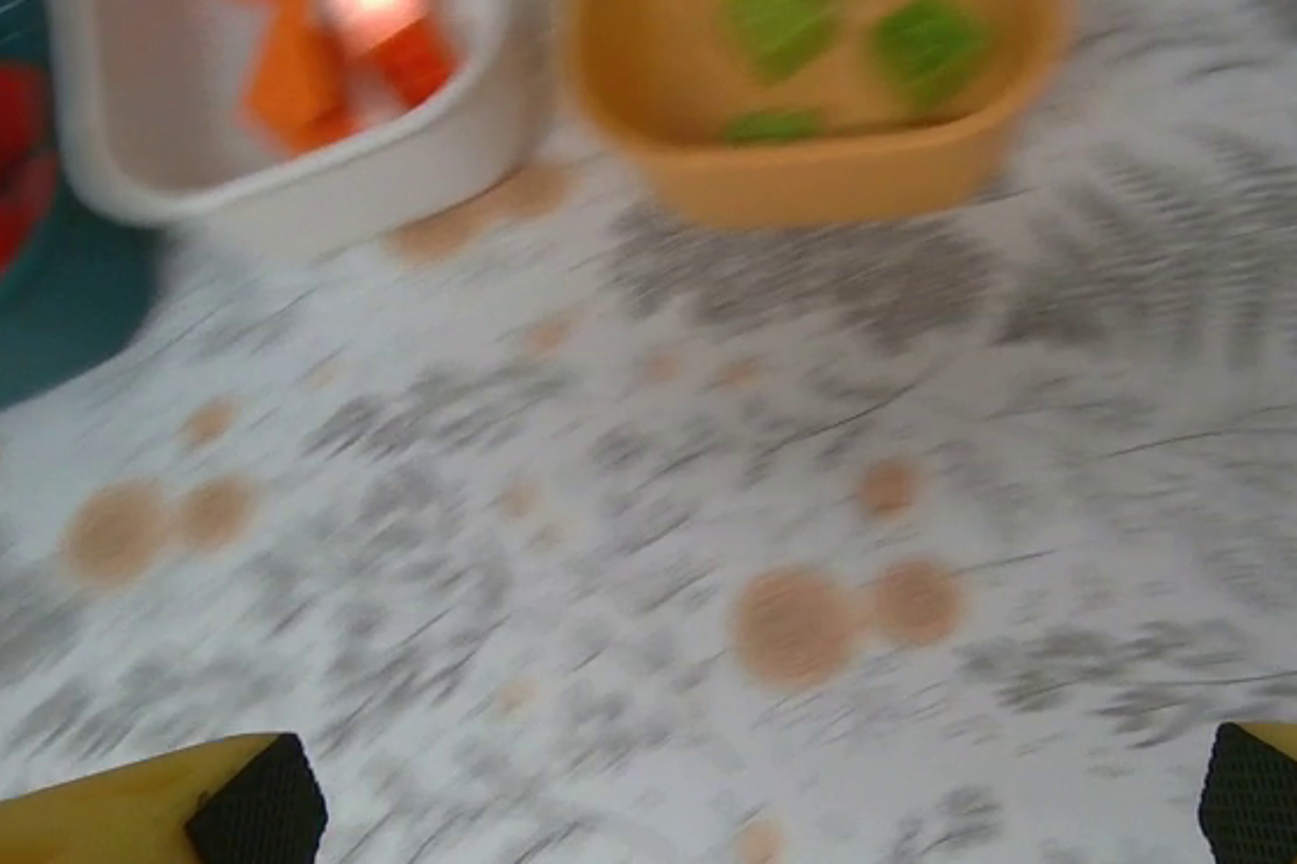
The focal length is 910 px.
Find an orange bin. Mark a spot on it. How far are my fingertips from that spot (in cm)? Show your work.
Where the fingertips would meet: pixel (763, 771), depth ≈ 9.3 cm
Orange bin: pixel (660, 78), depth ≈ 36.7 cm
Ahead = object depth − fingertip depth = 36.7 − 9.3 = 27.4 cm
Right of the fingertips ≈ -3.8 cm
Down from the fingertips ≈ -17.6 cm
Total distance = √(ahead² + right² + down²) = √(27.4² + (-3.8)² + (-17.6)²) = 32.8 cm
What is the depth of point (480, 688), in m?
0.303
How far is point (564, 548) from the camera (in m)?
0.314
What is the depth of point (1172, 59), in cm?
34.2
